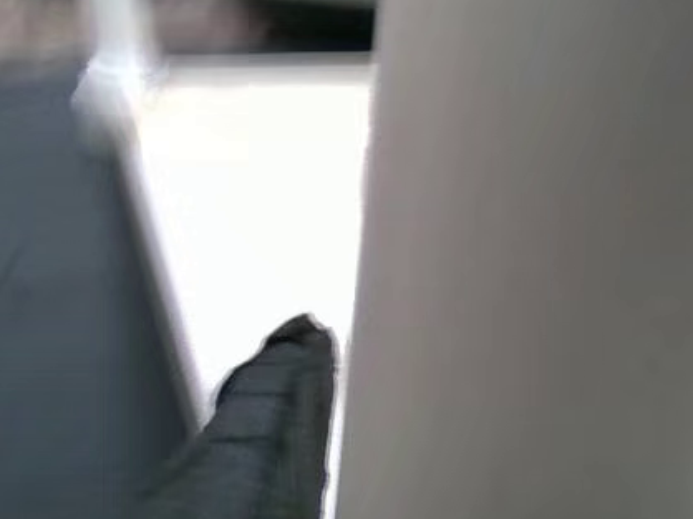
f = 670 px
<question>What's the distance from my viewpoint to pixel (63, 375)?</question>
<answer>approximately 27.6 centimeters</answer>
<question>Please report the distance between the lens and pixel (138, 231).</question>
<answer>approximately 36.9 centimeters</answer>
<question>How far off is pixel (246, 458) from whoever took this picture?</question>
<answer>approximately 6.5 centimeters</answer>
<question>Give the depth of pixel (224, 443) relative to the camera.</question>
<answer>approximately 6.7 centimeters</answer>
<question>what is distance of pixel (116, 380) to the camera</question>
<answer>approximately 27.5 centimeters</answer>
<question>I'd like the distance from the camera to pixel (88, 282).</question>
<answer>approximately 32.9 centimeters</answer>
